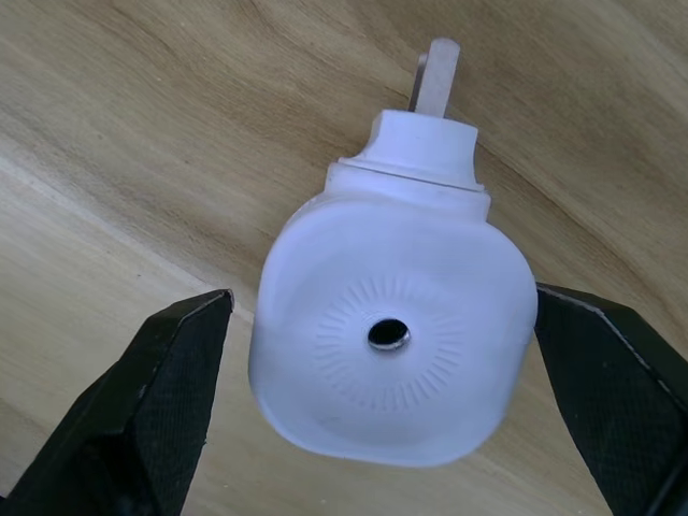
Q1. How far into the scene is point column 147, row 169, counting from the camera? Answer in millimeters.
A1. approx. 117 millimeters

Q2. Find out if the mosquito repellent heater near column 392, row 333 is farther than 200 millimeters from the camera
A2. no

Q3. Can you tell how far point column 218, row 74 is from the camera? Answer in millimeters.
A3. approx. 110 millimeters

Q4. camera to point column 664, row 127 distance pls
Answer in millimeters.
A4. approx. 110 millimeters

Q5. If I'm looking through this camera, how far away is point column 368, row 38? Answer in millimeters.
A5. approx. 106 millimeters

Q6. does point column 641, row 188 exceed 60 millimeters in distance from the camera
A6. yes

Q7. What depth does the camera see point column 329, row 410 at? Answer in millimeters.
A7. approx. 86 millimeters

